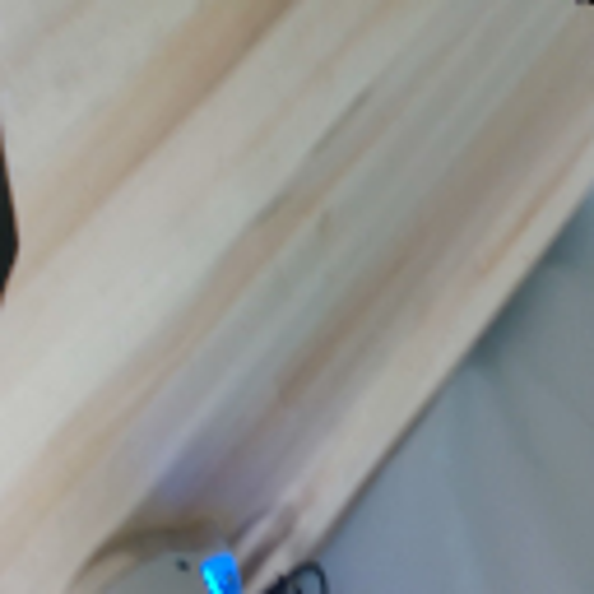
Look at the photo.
The surface at (109, 480) closer than 25 inches to the lens?
yep

The surface at (392, 494) or the surface at (122, 99), farther from camera?
surface at (392, 494)

Tell me by how much the surface at (461, 512) is farther from the camera than the surface at (34, 331). In inches, please. Leave out the unit.
10.4

ok so the surface at (549, 512) and the surface at (20, 457), which one is further away from the camera in this shot
surface at (549, 512)

how far is the surface at (122, 99) from the surface at (20, 457) in real life
In inches, please. Leave out the unit.
6.8

Tell me how far it is between the surface at (549, 512) and the surface at (392, 494). In inches, please. Leave out the unit.
6.1

